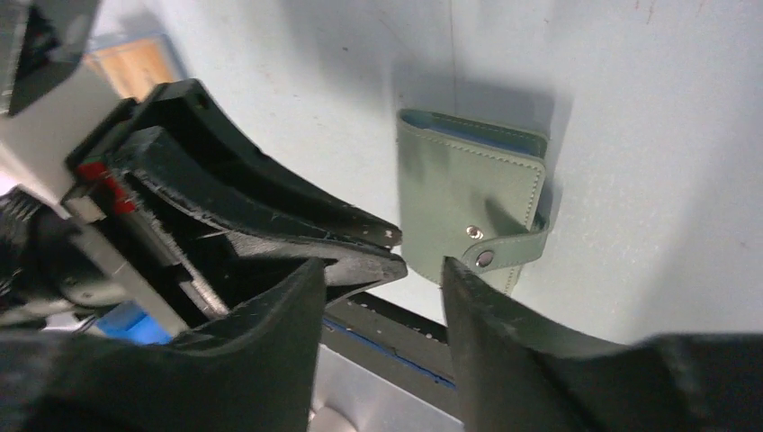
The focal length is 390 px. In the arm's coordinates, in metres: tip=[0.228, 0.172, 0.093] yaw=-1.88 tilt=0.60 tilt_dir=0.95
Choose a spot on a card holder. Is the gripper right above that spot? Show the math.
Card holder: at (472, 168)
Spot straight below the gripper: (459, 176)
Error right in the image ≈ 0.006 m
Error up in the image ≈ 0.007 m
Image right, in the arm's axes = (cos(yaw), sin(yaw)) = (cos(-1.88), sin(-1.88)) = (-0.304, -0.953)
Image up, in the arm's axes = (-sin(yaw), cos(yaw)) = (0.953, -0.304)
Move = error right * image right + error up * image up = 0.006 * (-0.304, -0.953) + 0.007 * (0.953, -0.304) = (0.005, -0.008) m
Target = tip + move = (0.228, 0.172) + (0.005, -0.008) = (0.233, 0.164) m
Distance to move = sqrt(0.005^2 + (-0.008)^2) = 0.009 m
Lined up (within 0.02 m)? 0.009 < 0.02, so yes
